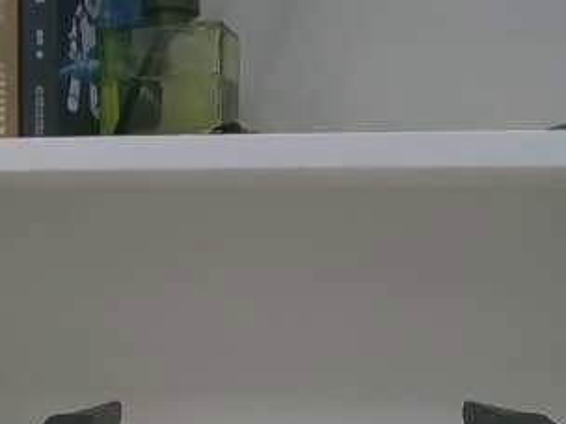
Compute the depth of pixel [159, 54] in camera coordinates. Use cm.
49.7cm.
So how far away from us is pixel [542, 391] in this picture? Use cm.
59.2cm.
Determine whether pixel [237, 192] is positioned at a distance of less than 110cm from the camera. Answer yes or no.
Yes.
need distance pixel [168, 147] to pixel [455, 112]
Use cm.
29.5cm.
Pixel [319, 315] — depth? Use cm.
61.1cm.
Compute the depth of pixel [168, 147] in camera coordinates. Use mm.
384mm.
